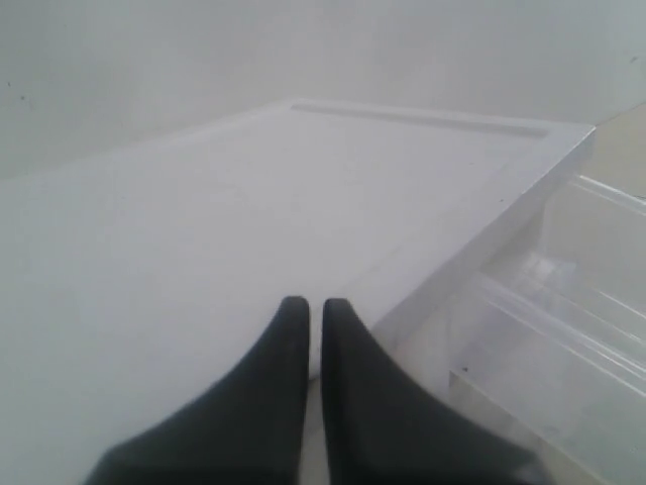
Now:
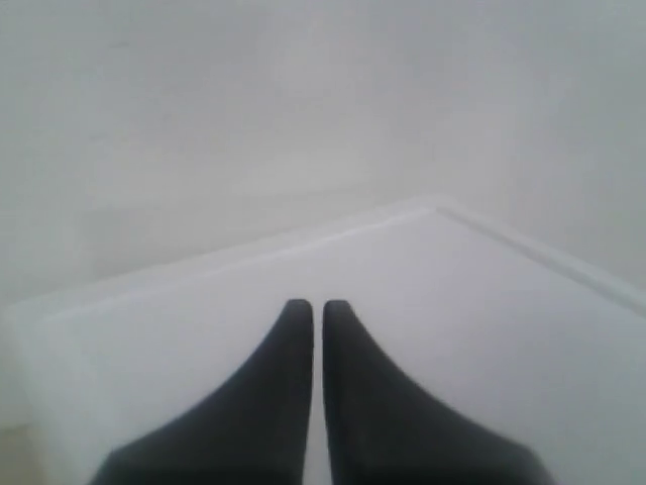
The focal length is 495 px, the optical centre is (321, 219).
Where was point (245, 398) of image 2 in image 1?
on the gripper
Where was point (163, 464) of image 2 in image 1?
on the gripper
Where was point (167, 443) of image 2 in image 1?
on the gripper
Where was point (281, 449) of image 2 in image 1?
on the gripper
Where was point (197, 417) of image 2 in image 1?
on the gripper
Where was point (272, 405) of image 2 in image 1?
on the gripper
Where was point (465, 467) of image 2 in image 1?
on the gripper
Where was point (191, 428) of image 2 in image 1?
on the gripper
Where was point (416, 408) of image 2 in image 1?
on the gripper
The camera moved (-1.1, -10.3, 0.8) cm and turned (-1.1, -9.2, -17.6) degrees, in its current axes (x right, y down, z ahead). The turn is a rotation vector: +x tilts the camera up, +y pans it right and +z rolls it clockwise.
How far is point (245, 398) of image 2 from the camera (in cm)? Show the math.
In image 1: it moves with the camera, so can't triangulate
Estimated depth ~ 7.3 cm
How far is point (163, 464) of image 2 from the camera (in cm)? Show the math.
In image 1: it moves with the camera, so can't triangulate
Estimated depth ~ 5.1 cm
